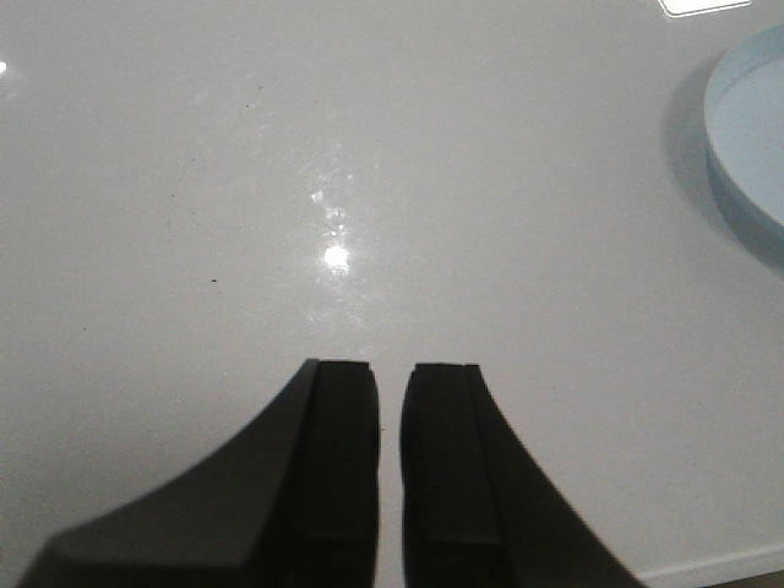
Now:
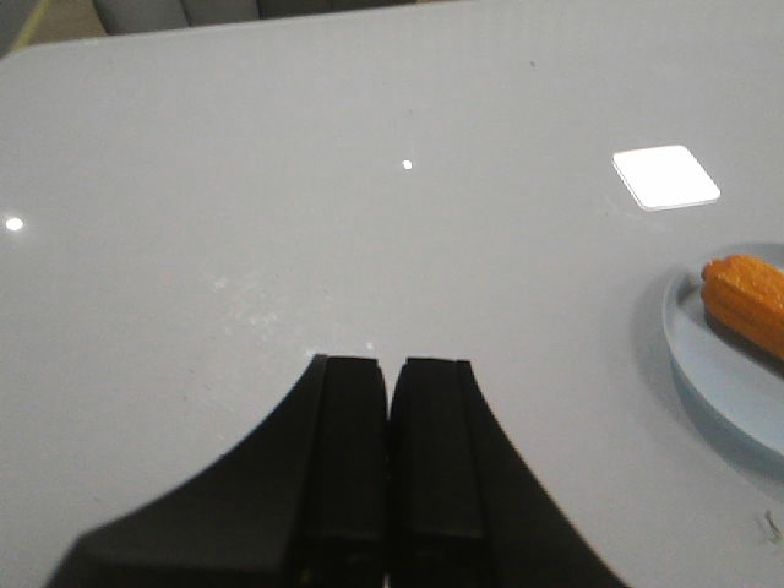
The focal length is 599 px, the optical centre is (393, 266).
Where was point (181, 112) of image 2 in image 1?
out of view
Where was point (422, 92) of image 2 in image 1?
out of view
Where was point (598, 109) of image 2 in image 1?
out of view
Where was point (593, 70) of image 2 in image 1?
out of view
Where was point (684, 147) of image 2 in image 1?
out of view
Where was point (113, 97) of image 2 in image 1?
out of view
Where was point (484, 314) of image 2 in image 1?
[498, 129]
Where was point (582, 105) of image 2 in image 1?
out of view
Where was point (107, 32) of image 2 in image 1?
out of view
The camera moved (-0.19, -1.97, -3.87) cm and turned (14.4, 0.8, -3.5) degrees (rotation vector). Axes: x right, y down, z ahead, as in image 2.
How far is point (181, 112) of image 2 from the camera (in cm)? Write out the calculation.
Same point in image 1: out of view, so can't triangulate
Estimated depth ≈ 65.2 cm
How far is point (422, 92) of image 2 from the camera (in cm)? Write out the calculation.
Same point in image 1: out of view, so can't triangulate
Estimated depth ≈ 65.7 cm
